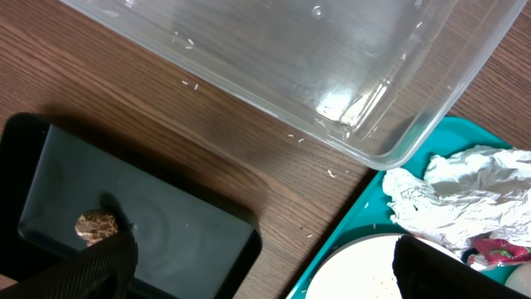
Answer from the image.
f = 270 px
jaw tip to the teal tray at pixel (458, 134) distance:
26.1 centimeters
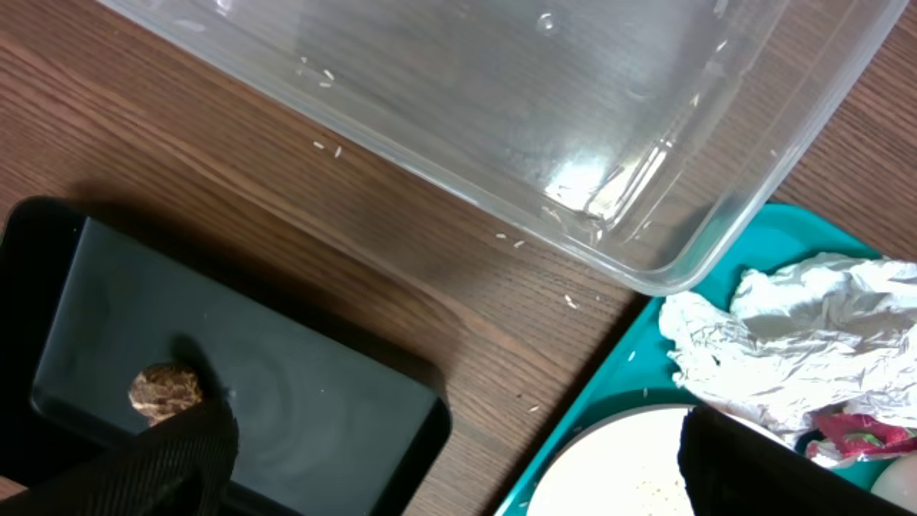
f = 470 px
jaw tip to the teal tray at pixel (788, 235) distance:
25.9 centimeters
